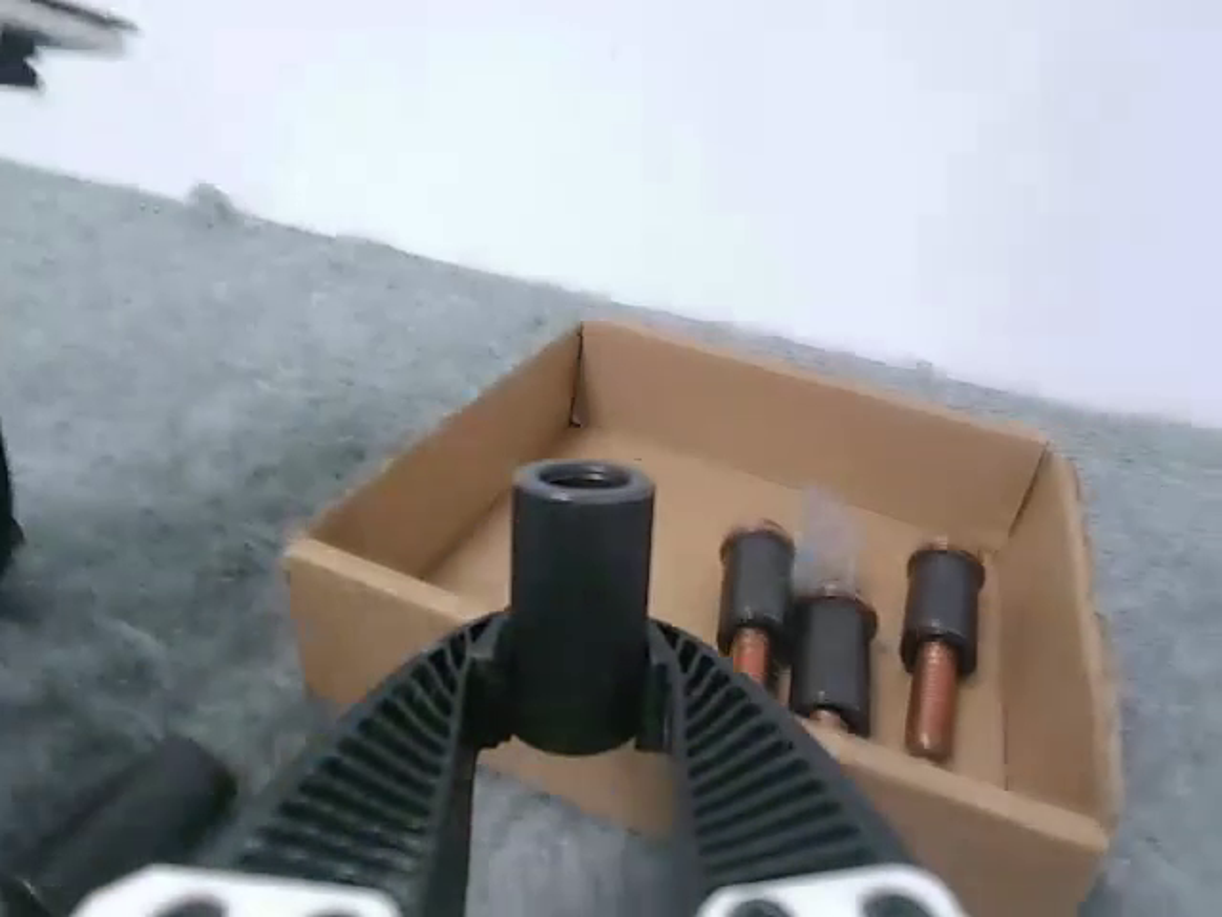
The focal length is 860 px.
How wide should I open the fingers to get around the black sleeve? In centimeters, please. Answer in JSON.
Answer:
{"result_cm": 1.8}
how long is the black sleeve actually, not in the image
In centimeters, please. Answer in JSON.
Answer:
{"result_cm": 3.8}
Estimate the camera's range to the black sleeve. In centimeters, please. Answer in JSON.
Answer:
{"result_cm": 10.7}
